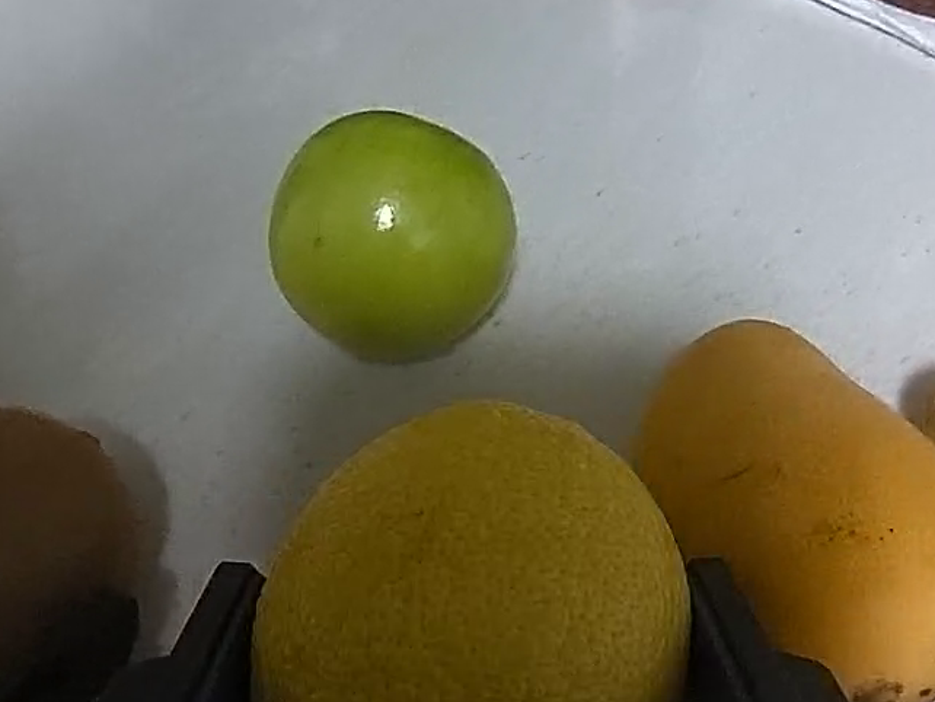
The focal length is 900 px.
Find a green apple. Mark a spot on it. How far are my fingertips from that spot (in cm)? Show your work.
Where the fingertips would meet: at (474, 590), depth ≈ 12.9 cm
Green apple: at (393, 230), depth ≈ 16.8 cm
Ahead = object depth − fingertip depth = 16.8 − 12.9 = 3.9 cm
Right of the fingertips ≈ -1.5 cm
Down from the fingertips ≈ -5.8 cm
Distance = √(ahead² + right² + down²) = √(3.9² + (-1.5)² + (-5.8)²) = 7.1 cm
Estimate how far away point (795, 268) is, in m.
0.20
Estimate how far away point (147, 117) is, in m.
0.28
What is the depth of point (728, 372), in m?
0.14
